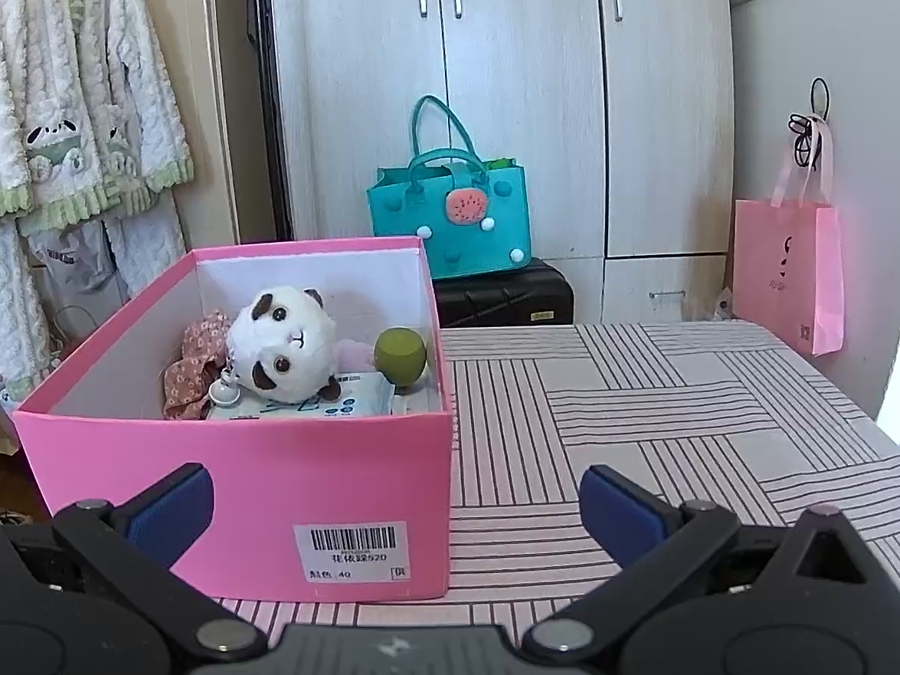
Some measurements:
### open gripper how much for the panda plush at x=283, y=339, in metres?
0.072 m

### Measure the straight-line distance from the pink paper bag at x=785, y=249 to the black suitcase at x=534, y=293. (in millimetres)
512 mm

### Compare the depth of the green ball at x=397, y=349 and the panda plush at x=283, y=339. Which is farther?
the green ball

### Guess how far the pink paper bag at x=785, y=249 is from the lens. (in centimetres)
88.6 cm

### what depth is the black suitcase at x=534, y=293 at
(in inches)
42.1 in

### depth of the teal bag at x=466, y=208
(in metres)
1.022 m

